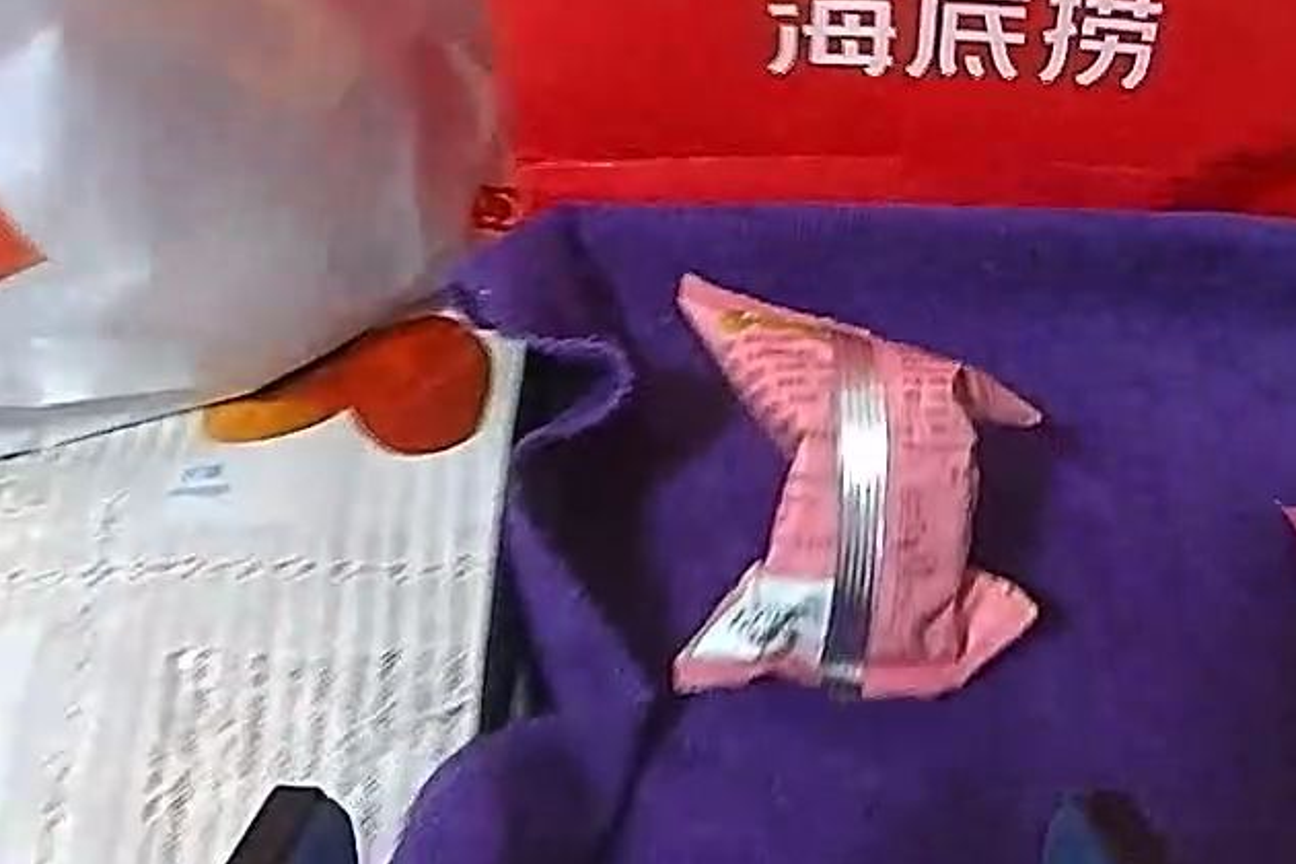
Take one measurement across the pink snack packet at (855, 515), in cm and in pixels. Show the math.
True span ≈ 7.3 cm
Edges: (852, 687), (860, 332)
Span in the image = sqrt((860 - 852)^2 + (687 - 332)^2) = 355 px
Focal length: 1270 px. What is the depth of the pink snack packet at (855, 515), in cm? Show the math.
Depth = focal length * true span / span in the image = 1270 * 7.3 / 355 = 26.1 cm
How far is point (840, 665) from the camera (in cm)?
25.7
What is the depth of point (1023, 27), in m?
0.283
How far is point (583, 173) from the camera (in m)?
0.320
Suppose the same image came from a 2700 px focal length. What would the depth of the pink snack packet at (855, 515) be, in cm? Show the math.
Depth = focal length * true span / span in the image = 2700 * 7.3 / 355 = 55.5 cm
